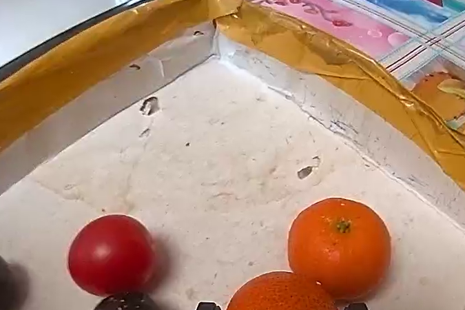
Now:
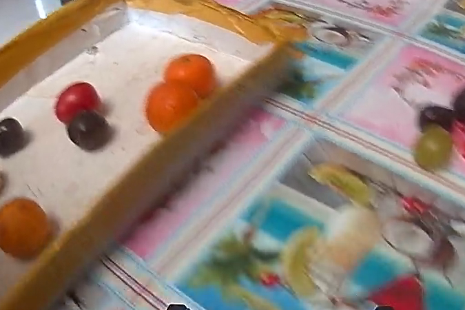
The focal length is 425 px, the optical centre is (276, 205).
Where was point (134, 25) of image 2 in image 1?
[226, 64]
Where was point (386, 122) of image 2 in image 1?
out of view
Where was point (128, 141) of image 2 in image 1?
out of view
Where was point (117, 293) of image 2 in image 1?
out of view
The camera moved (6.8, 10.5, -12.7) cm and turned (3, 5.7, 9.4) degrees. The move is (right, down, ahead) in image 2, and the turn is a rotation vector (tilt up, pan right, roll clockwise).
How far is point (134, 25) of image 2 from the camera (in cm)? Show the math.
In image 1: (226, 64)
Lens distortion: too large to triangulate
Estimated depth: about 34.1 cm
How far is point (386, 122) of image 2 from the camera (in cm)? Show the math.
In image 1: out of view, so can't triangulate
Estimated depth: about 26.5 cm
